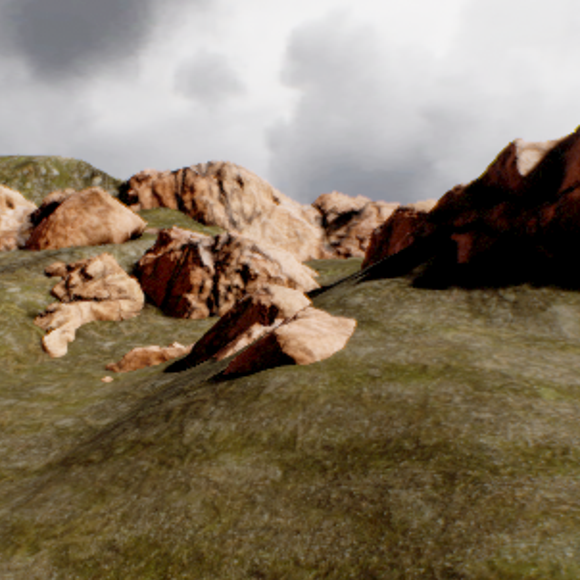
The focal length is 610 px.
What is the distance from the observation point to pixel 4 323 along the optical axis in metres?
31.2

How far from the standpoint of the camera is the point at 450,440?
38.6 feet

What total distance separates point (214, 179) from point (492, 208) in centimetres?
5256

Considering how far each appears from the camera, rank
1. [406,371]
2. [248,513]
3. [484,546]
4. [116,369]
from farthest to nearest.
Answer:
[116,369], [406,371], [248,513], [484,546]

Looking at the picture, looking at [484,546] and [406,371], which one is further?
[406,371]

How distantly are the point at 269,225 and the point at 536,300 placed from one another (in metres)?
53.1

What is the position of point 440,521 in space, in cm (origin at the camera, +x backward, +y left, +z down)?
(-970, -235, 369)

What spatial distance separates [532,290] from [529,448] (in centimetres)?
900

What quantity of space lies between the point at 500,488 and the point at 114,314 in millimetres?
28956

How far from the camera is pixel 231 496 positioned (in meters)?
11.5

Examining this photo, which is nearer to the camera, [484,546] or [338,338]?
[484,546]

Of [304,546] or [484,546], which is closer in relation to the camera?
[484,546]

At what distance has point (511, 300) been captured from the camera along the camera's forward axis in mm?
19049

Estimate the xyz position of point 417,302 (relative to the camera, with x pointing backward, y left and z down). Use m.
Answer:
(-19.90, -3.82, 0.51)

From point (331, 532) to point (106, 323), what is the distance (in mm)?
27319

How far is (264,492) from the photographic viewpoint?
11.5 metres

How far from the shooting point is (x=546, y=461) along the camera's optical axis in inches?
424

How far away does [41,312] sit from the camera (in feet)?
110

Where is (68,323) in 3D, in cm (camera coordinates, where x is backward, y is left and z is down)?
(-3262, 1228, 187)

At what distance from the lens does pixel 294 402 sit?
14.1 m

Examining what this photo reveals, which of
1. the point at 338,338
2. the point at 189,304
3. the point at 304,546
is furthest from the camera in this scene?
the point at 189,304

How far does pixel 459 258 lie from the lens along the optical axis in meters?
21.5

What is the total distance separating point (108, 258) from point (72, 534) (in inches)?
1169
